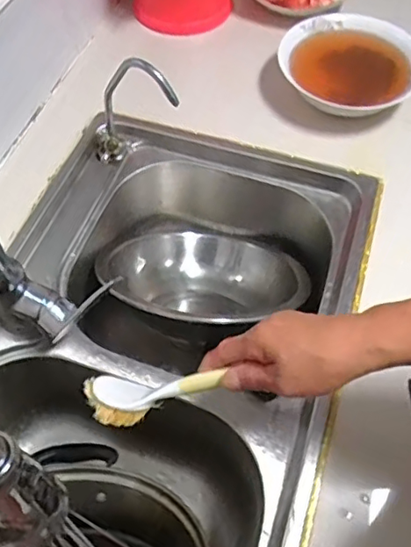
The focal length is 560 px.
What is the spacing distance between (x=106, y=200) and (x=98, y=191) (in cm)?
2.5

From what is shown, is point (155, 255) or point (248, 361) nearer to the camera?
point (248, 361)

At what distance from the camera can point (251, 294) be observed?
78.0cm

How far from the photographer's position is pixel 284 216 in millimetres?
794

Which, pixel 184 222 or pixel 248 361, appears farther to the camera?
pixel 184 222

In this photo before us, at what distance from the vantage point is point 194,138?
747mm

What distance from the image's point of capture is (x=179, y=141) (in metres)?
0.750

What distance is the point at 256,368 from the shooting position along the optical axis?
0.448 m

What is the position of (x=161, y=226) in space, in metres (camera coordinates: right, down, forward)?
(-0.068, -0.072, 0.832)

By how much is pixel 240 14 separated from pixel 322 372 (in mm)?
687

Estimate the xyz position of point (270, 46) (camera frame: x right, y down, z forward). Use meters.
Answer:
(0.107, -0.378, 0.906)

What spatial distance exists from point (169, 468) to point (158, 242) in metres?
0.299

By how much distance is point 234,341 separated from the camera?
462 millimetres

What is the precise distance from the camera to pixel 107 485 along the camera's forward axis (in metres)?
0.600

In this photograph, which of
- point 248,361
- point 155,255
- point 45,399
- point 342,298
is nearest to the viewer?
point 248,361

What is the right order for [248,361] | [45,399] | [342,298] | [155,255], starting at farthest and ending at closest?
1. [155,255]
2. [45,399]
3. [342,298]
4. [248,361]

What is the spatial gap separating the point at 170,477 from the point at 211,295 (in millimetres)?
247

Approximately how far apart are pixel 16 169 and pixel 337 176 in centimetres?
41.7

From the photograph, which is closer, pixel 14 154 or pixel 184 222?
pixel 14 154

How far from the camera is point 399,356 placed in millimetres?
400

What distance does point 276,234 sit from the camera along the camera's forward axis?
81.1 cm

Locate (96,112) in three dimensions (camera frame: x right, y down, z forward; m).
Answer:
(-0.154, -0.226, 0.764)

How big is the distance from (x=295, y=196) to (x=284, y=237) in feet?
0.266
